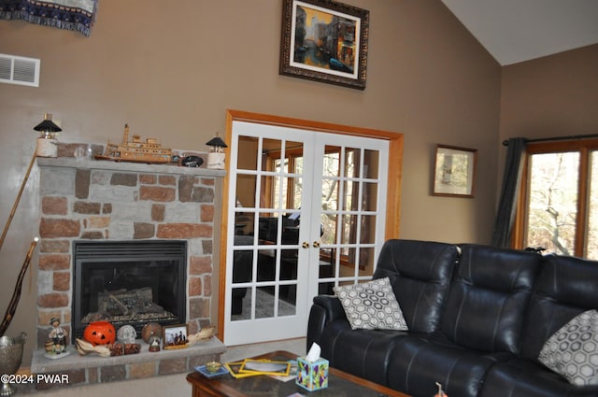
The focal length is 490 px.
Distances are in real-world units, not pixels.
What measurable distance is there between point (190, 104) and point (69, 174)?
1.09m

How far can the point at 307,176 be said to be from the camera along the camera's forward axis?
466 cm

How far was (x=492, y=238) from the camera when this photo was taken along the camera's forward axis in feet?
19.0

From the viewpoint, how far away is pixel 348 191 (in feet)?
16.2

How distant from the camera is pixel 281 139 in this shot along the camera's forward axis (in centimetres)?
452

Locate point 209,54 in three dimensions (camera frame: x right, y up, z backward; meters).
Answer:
(-0.74, 1.19, -4.05)

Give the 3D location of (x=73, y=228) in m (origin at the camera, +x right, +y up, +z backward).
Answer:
(-1.58, -0.21, -3.43)

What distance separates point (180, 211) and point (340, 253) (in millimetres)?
1781

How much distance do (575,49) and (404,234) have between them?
2.65 meters

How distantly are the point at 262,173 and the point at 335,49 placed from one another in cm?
140

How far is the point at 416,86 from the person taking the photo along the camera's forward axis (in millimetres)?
5242

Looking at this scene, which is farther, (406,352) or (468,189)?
(468,189)

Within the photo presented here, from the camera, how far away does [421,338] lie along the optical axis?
3.07 metres

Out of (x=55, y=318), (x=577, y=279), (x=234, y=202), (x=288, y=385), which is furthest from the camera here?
(x=234, y=202)

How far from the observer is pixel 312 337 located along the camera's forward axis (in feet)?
11.1

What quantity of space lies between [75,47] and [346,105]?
2430 mm

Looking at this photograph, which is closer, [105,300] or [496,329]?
[496,329]

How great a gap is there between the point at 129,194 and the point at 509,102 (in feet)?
14.7

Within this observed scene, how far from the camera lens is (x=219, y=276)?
4.14m

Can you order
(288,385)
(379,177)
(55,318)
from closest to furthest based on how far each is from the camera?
(288,385) < (55,318) < (379,177)

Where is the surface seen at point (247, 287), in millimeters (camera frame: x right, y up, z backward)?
(-460, -787, -4344)

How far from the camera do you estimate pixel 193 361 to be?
3588 mm
